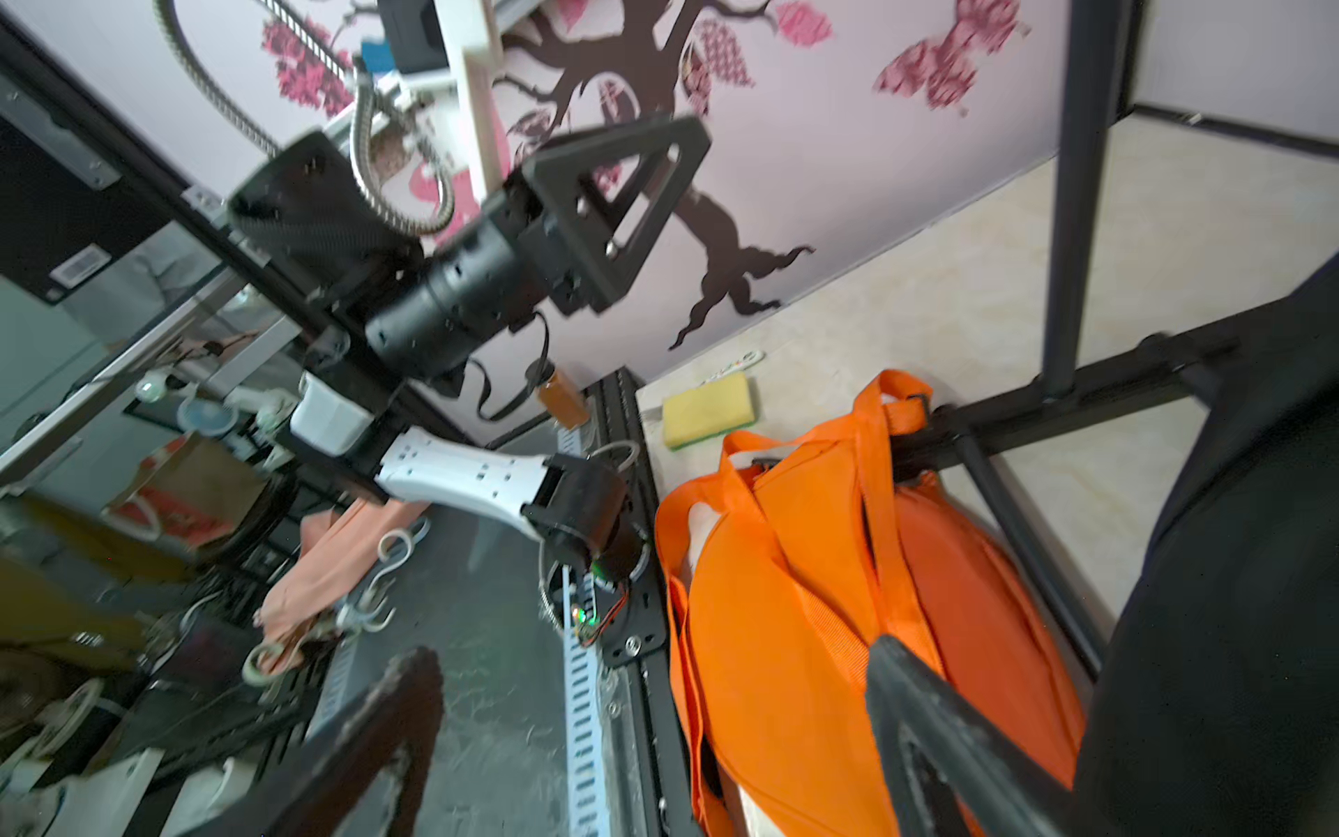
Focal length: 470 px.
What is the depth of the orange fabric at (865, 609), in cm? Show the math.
Actual size ≈ 26.6 cm
Edge pixels: (671, 665), (1012, 567)
Size in the image = √((1012 - 671)² + (665 - 567)²) = 355 px
Distance from the camera = focal length · actual size / size in the image = 470 · 26.6 / 355 = 35.2 cm
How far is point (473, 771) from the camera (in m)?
0.454
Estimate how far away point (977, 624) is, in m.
0.305
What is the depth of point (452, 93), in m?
0.227
